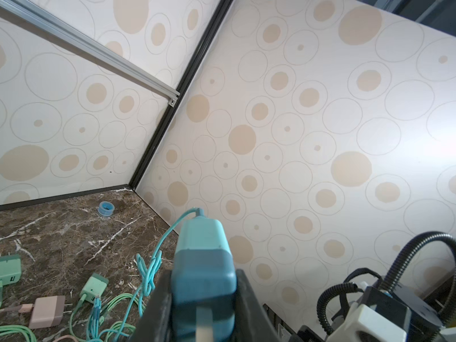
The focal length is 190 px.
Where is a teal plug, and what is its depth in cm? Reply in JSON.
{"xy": [5, 266], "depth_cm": 35.6}
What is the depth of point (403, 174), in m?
0.555
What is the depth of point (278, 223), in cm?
69.4
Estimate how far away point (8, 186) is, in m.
0.490
